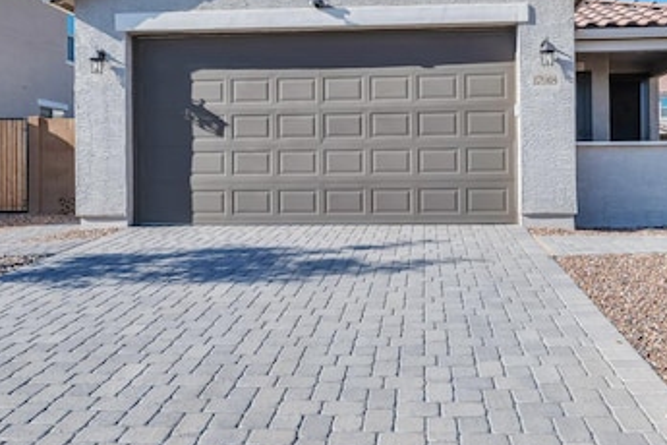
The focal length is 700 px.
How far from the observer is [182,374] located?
4736 mm

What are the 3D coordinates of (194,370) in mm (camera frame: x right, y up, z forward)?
(-912, -970, 4797)

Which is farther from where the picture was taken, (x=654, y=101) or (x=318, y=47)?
(x=654, y=101)

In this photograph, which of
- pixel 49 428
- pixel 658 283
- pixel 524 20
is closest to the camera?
pixel 49 428

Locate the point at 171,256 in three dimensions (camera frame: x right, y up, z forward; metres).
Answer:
(-2.02, -0.41, 8.98)

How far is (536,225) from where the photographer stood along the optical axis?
1061 centimetres

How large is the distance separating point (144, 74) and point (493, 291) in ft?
24.3

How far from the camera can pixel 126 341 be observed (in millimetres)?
5499

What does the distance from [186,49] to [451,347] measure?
806 centimetres

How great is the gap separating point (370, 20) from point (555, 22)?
287cm

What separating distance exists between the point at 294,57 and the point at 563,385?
808 cm

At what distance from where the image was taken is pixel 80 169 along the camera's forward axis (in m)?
11.5

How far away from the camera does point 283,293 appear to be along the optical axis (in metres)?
6.89

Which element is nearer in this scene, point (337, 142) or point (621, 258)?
point (621, 258)

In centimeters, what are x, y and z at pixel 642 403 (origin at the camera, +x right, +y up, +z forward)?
(178, -103, 397)

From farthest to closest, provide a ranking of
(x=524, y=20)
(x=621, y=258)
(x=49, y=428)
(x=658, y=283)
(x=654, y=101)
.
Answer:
1. (x=654, y=101)
2. (x=524, y=20)
3. (x=621, y=258)
4. (x=658, y=283)
5. (x=49, y=428)

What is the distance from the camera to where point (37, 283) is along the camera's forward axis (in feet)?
25.0

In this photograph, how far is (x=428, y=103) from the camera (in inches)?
429

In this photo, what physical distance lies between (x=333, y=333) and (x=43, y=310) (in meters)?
2.77

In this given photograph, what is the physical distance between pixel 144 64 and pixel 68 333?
22.5 ft

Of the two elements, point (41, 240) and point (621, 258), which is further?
point (41, 240)

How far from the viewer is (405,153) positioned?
1099 cm

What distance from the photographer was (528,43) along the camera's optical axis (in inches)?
409
